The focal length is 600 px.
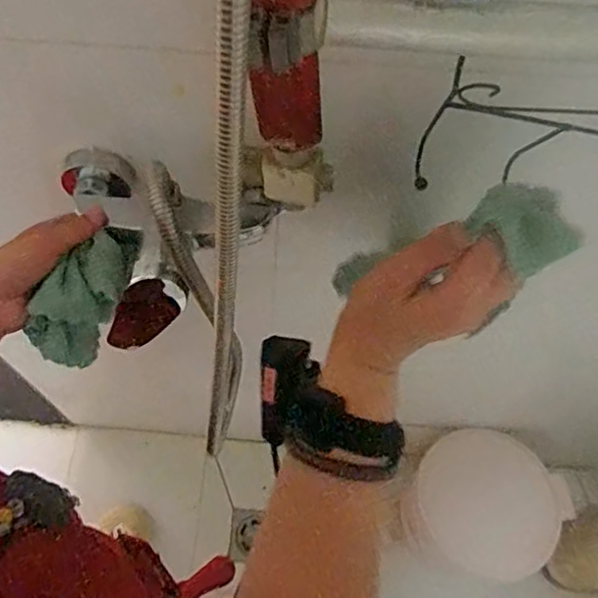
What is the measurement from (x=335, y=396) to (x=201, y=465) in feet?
3.812

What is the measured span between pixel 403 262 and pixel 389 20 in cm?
18.3

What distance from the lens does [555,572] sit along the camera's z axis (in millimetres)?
1370

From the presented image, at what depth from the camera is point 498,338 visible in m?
1.252

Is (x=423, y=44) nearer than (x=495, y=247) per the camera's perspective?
Yes

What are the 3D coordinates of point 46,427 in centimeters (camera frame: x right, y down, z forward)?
(-60.8, 30.6, 146.7)

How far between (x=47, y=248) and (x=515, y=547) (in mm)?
1038

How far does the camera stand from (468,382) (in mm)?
1320

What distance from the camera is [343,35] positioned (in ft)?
0.629

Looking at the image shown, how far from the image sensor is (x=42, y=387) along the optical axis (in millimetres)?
1144

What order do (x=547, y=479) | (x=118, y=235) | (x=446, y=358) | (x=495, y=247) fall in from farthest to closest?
1. (x=446, y=358)
2. (x=547, y=479)
3. (x=118, y=235)
4. (x=495, y=247)

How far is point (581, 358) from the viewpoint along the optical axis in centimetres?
120.0

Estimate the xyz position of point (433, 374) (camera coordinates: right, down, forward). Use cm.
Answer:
(28.6, 15.7, 134.3)

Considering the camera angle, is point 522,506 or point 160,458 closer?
point 522,506

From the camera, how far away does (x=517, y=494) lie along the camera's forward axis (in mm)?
1212

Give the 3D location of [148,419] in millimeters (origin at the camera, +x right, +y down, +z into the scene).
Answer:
(-347, 274, 1416)

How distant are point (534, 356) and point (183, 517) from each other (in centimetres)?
84.8

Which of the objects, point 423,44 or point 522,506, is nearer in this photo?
point 423,44

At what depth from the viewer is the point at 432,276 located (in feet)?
1.152

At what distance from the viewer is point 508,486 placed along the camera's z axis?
1.227 metres

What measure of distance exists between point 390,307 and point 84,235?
246 mm

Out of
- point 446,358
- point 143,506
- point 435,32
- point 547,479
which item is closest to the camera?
point 435,32

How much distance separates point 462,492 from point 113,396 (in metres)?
0.723
